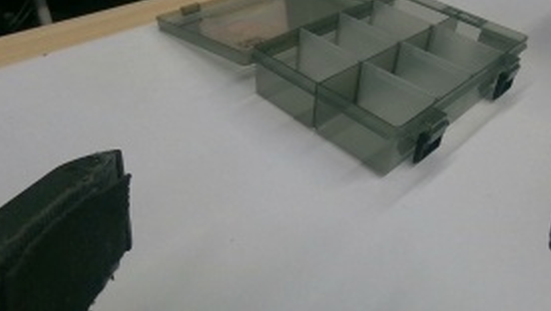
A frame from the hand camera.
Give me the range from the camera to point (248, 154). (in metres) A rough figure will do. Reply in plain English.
Looks like 0.30m.
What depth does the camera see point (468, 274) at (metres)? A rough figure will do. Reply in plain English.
The depth is 0.23m.
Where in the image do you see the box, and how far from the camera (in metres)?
(394, 96), 0.30m
